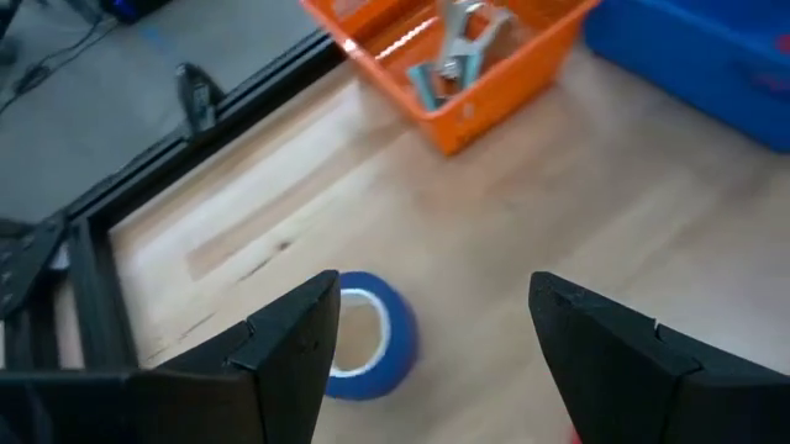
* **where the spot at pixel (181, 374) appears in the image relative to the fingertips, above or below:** below
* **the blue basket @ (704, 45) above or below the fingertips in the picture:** above
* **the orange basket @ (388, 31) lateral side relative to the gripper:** left
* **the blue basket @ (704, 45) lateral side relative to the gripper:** right
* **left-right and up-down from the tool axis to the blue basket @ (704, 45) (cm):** right by 13.2, up by 7.2
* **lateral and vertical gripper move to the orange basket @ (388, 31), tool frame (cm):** left by 1.9, up by 9.3
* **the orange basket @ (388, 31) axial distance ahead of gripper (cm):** 25.2
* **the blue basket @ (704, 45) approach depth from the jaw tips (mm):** 106
